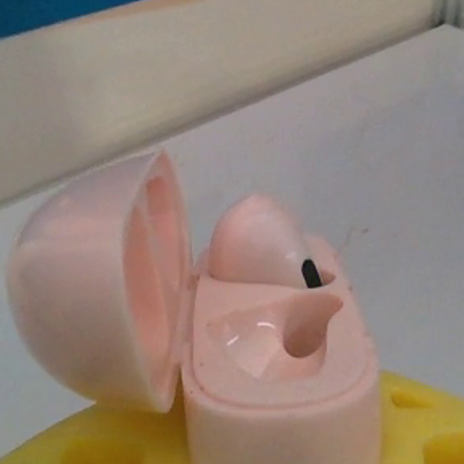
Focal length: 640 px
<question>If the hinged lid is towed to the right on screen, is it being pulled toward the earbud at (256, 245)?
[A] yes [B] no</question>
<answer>A</answer>
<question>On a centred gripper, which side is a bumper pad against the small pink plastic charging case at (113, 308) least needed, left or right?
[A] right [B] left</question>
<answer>A</answer>
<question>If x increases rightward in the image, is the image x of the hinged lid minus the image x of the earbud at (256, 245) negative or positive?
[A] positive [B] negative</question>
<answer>B</answer>
